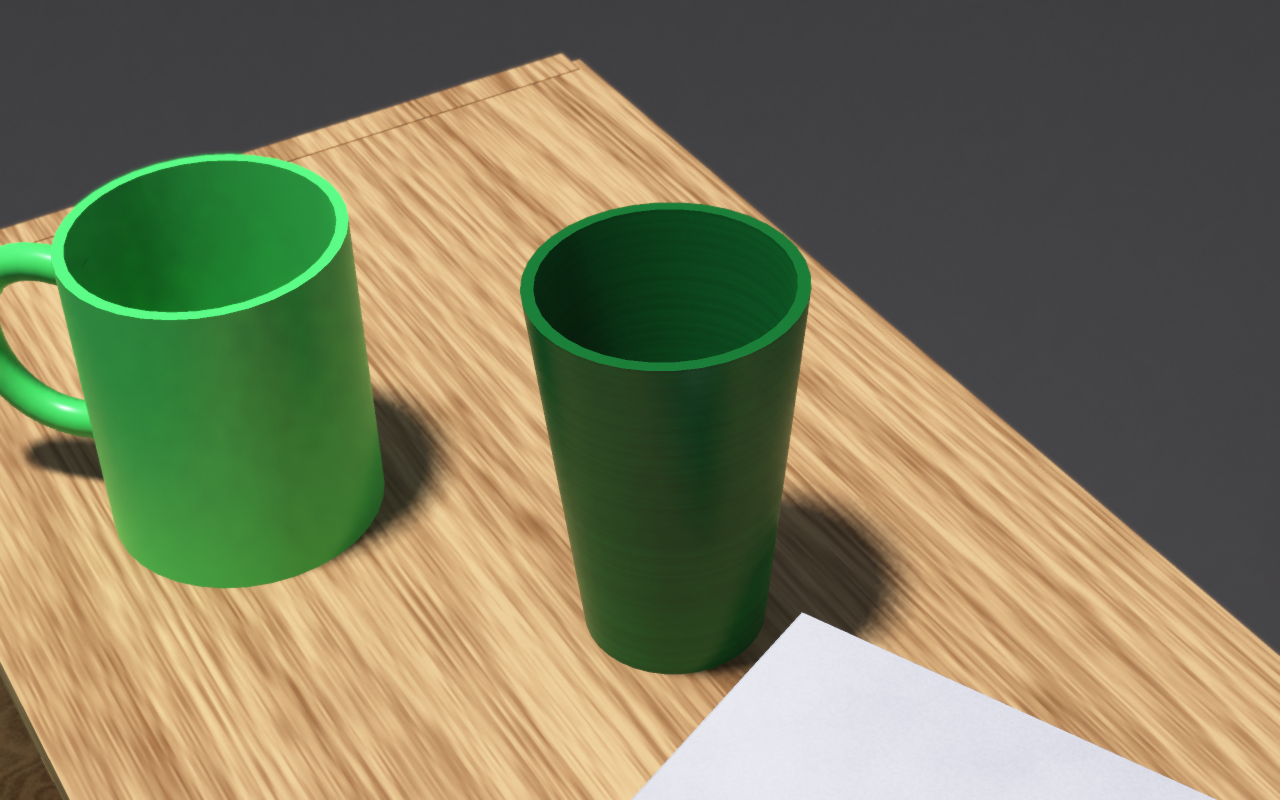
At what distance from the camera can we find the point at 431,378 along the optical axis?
626 mm

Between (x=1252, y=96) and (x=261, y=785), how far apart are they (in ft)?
9.64

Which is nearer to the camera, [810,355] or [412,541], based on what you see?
[412,541]

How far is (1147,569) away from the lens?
555 mm

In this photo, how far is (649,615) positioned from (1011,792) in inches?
4.74

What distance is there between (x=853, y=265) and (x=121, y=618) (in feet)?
7.90

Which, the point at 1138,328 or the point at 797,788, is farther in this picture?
the point at 1138,328

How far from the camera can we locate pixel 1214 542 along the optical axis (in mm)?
2464

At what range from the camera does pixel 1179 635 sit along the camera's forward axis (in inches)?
21.09

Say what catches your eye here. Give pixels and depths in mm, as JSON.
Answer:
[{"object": "cup", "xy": [669, 430], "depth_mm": 473}]

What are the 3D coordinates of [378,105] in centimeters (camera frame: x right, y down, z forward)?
(-39.3, -44.3, 327.9)

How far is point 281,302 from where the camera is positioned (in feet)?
1.69

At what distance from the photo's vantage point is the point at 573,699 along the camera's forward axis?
20.67 inches

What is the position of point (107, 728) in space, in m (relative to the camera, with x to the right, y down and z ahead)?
(-0.128, 0.079, 0.522)

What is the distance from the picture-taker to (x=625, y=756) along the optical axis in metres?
0.51

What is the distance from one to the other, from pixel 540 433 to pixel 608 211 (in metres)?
0.11

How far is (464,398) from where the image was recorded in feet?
2.03
